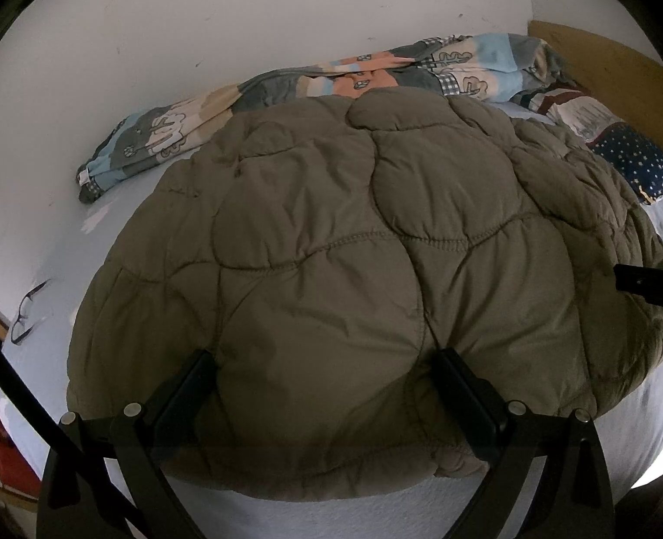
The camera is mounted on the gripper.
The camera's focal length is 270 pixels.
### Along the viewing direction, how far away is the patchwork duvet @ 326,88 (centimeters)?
57.4 cm.

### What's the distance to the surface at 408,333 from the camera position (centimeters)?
10.0 cm.

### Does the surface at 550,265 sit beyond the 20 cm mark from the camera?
No.

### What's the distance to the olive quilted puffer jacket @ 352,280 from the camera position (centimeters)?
10.8 cm.

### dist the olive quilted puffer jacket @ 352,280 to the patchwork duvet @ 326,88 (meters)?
0.661 m.

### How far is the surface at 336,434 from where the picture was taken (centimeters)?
8.5 cm.

